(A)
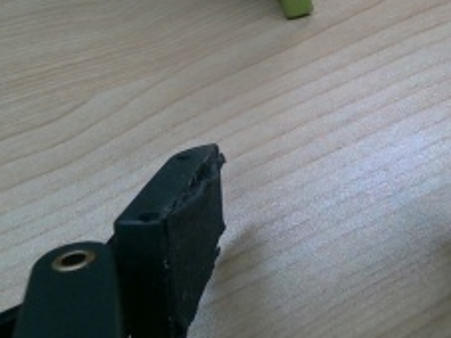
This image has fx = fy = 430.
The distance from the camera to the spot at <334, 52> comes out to 141mm.
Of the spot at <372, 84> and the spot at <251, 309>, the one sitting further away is the spot at <372, 84>.
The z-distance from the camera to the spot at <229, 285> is 109mm.
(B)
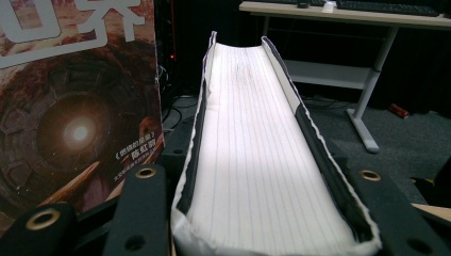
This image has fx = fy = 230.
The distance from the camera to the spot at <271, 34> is 1548mm.
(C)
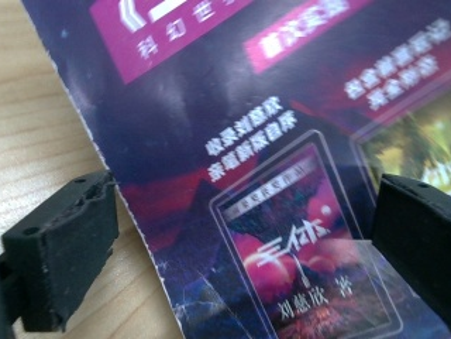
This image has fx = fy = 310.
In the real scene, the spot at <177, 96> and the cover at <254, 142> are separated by 25mm, point to point.
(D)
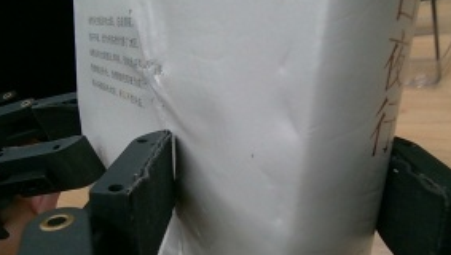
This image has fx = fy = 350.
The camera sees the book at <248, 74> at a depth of 73mm.
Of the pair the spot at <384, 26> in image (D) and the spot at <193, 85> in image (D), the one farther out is the spot at <193, 85> in image (D).
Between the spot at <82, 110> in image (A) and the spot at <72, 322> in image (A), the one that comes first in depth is the spot at <72, 322> in image (A).
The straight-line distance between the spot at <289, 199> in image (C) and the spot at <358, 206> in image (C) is 18mm.
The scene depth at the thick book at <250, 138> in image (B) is 108mm.
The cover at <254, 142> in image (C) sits 86mm from the camera.
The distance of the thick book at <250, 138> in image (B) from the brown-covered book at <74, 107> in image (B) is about 106mm.
